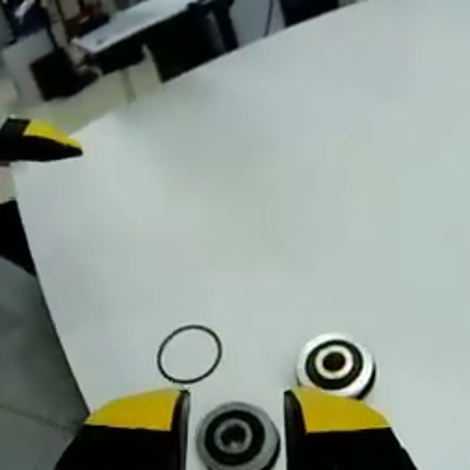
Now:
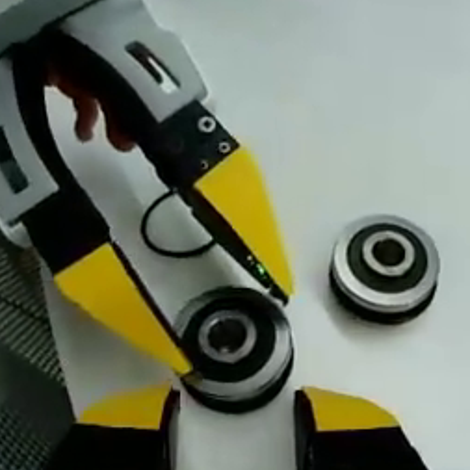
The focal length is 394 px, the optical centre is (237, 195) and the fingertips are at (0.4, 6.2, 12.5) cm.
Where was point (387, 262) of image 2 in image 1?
[333, 369]
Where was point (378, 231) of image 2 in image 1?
[326, 347]
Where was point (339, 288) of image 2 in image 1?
[303, 385]
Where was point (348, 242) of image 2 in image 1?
[305, 358]
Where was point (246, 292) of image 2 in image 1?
[241, 406]
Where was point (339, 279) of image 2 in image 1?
[301, 382]
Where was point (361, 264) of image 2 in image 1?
[315, 374]
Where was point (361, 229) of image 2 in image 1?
[314, 347]
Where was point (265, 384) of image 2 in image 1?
[262, 464]
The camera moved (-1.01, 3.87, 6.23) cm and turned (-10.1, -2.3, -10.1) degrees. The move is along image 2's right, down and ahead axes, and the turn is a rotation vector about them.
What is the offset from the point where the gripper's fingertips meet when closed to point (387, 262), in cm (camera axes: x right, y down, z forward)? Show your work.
Match in image 1: (333, 369)
Lens distortion: significant, but it mostly cancels in the depth
Corrected for the turn = (333, 369) rotated by (10.1, 2.3, 10.1) degrees = (319, 307)
Parallax in x = 319 - 387 = -68 px
Pixels from centre = 319 - 237 = 82 px
Depth = (focal length · move right - pixels from centre · move ahead) / parallax = (394 · (-1.01) - 82 · 6.23) / (-68) = (-397.94 - 510.86) / (-68) = -908.8 / (-68) = 13.4 cm
Right of the camera ≈ 5.4 cm
Down from the camera ≈ 2.5 cm
From the fingertips = (right, down, depth) - fingertips = (5.4, 2.5, 13.4) - (0.4, 6.2, 12.5) = (5.0, -3.7, 0.9) cm
Between the fingers? no
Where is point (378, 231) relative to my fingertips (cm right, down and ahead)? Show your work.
Match in image 1: (326, 347)
Lens distortion: significant, but it mostly cancels in the depth
Corrected for the turn = (326, 347) rotated by (10.1, 2.3, 10.1) degrees = (317, 287)
Parallax in x = 317 - 378 = -61 px
Pixels from centre = 317 - 237 = 80 px
Depth = (focal length · move right - pixels from centre · move ahead) / parallax = (394 · (-1.01) - 80 · 6.23) / (-61) = (-397.94 - 498.4) / (-61) = -896.34 / (-61) = 14.7 cm
Right of the camera ≈ 5.5 cm
Down from the camera ≈ 1.4 cm
From the fingertips = (right, down, depth) - fingertips = (5.5, 1.4, 14.7) - (0.4, 6.2, 12.5) = (5.1, -4.8, 2.2) cm
Between the fingers? no
